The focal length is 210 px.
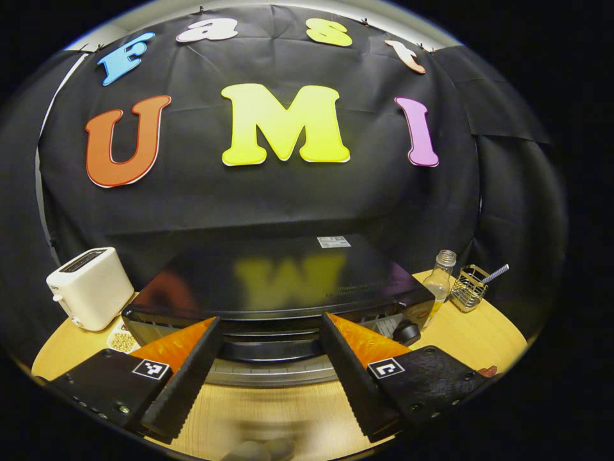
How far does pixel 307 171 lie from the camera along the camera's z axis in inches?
19.24

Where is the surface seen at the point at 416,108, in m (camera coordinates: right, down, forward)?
(0.402, -0.467, 0.504)

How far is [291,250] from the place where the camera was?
27.7 centimetres

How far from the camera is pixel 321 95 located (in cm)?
44.5

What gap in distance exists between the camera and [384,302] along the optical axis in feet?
0.542

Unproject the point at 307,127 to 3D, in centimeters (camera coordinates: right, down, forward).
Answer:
(1.3, -29.6, 46.2)

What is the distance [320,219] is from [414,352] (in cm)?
46.2

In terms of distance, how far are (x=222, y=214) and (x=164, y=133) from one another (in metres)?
0.295

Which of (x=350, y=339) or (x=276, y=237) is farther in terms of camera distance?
(x=276, y=237)

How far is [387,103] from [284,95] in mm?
328

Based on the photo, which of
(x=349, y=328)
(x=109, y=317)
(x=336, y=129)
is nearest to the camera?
(x=349, y=328)

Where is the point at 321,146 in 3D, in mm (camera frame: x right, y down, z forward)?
(44, -243, 482)

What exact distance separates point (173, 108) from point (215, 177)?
0.262 m

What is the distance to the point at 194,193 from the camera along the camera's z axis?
42.6cm

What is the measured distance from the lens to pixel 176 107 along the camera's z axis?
0.352 m

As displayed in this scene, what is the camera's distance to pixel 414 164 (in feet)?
1.825

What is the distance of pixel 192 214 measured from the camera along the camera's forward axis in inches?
17.06

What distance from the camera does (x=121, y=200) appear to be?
1.178ft

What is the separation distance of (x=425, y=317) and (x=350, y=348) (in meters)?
0.137

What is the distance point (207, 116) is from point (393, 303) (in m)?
0.554

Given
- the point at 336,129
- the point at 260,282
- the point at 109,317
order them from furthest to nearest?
the point at 336,129
the point at 109,317
the point at 260,282

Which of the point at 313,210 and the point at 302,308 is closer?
the point at 302,308

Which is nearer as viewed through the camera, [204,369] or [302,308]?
[204,369]
